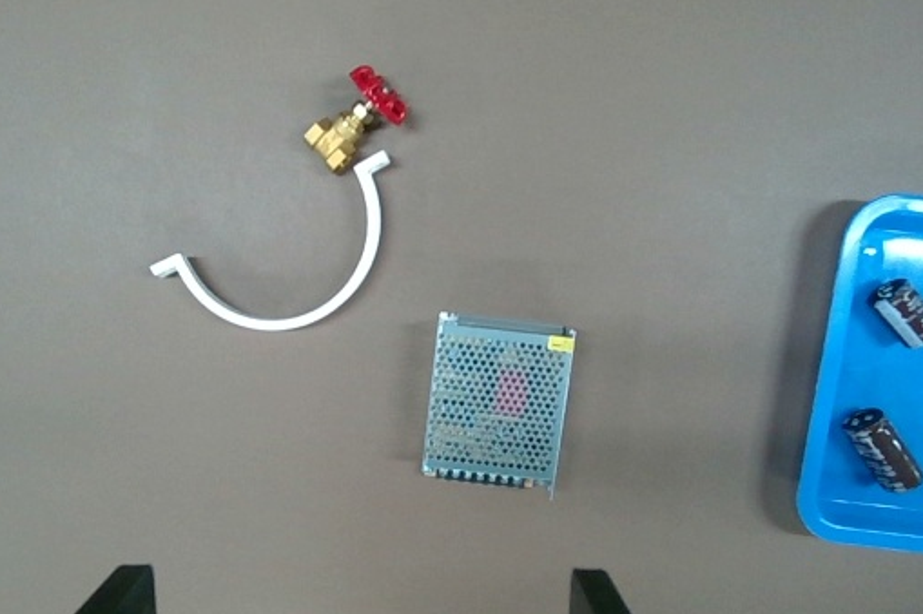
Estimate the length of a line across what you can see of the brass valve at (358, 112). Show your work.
Actual size ~ 6.9 cm
Endpoints: (315, 149), (387, 88)
Size in pixels = sqrt((387 - 315)**2 + (149 - 88)**2) = 94 px
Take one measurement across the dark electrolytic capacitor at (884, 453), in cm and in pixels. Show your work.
Actual size ~ 6.7 cm
Endpoints: (857, 412), (908, 489)
Size in pixels = sqrt((908 - 857)**2 + (489 - 412)**2) = 92 px
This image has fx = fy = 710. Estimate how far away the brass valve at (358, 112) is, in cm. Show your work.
Distance = focal length * actual size / size in pixels = 710 * 6.9 / 94 = 52.1 cm
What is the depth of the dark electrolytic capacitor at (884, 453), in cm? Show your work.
Distance = focal length * actual size / size in pixels = 710 * 6.7 / 92 = 51.7 cm
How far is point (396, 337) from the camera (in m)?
0.554
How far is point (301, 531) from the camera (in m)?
0.575
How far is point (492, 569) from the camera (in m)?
0.574
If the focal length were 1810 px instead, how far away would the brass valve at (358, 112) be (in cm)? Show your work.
Distance = focal length * actual size / size in pixels = 1810 * 6.9 / 94 = 132.9 cm
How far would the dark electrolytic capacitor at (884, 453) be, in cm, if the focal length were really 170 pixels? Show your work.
Distance = focal length * actual size / size in pixels = 170 * 6.7 / 92 = 12.4 cm
